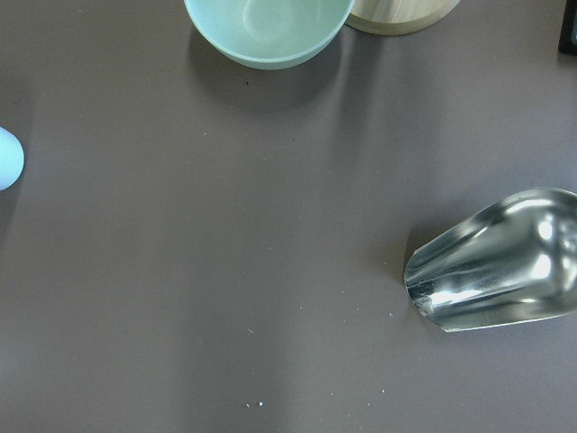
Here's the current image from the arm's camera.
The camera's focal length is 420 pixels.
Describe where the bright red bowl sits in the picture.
The bowl at the top is pale green, not red.
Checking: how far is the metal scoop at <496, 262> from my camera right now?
It's roughly 0.331 metres from the lens.
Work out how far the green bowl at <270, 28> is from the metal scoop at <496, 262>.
It comes to 0.274 metres.
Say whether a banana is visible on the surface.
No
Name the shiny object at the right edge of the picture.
A metal scoop
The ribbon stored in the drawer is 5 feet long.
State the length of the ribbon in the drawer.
5 feet
